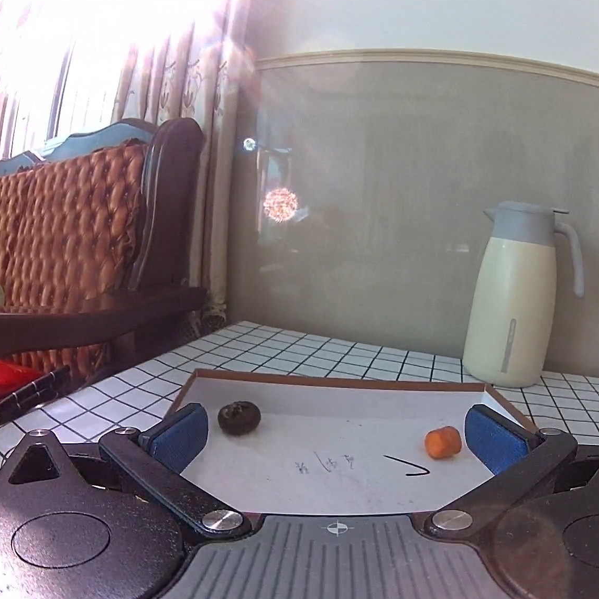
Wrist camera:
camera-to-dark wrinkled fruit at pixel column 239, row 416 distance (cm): 35.6
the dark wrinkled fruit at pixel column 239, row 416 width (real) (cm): 4.2
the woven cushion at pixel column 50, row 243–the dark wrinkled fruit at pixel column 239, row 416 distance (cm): 66.8
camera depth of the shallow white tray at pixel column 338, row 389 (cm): 41.1
